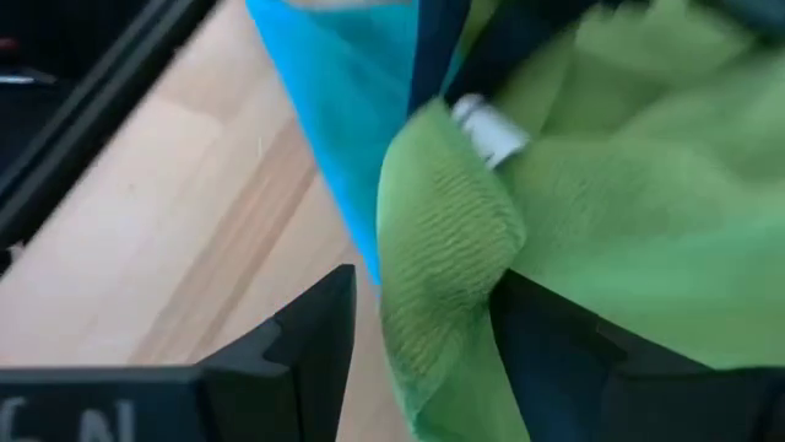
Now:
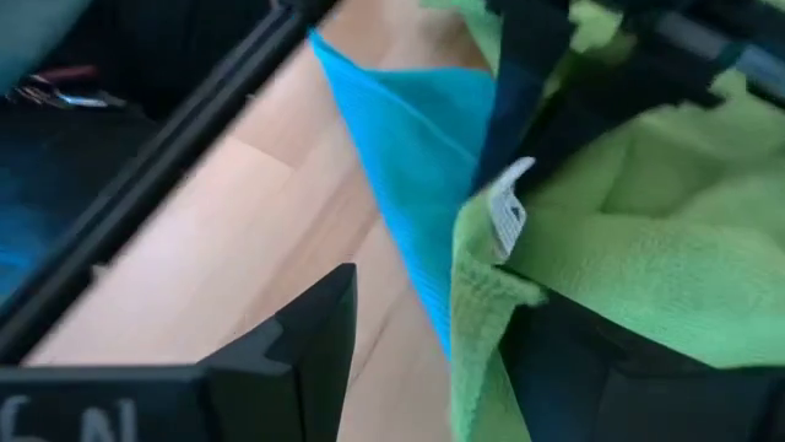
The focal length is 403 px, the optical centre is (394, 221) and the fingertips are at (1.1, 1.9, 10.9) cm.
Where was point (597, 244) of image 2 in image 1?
[552, 169]
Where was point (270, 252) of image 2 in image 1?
[205, 214]
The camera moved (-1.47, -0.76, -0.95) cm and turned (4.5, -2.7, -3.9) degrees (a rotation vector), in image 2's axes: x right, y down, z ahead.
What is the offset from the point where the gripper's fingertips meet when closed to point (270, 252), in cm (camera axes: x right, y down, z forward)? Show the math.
Match in image 1: (205, 214)
Lens distortion: small
Without the rotation = (205, 214) rotated by (-4.5, 2.7, 3.9) degrees = (227, 234)
Shift in x = 227 - 270 = -43 px
Pixels from centre = 227 - 394 = -167 px
Depth = (focal length * move right - pixels from centre * move ahead) / shift = (403 * (-1.47) - (-167) * (-0.95)) / (-43) = (-592.41 - 158.65) / (-43) = -751.06 / (-43) = 17.5 cm
Right of the camera = (x - centre x) * depth / focal length = (270 - 394) * 17.5 / 403 = -5.4 cm
Down from the camera = (y - centre y) * depth / focal length = (252 - 221) * 17.5 / 403 = 1.3 cm
Offset = (right, down, depth) - fingertips = (-5.4, 1.3, 17.5) - (1.1, 1.9, 10.9) = (-6.5, -0.6, 6.6) cm
Between the fingers? no
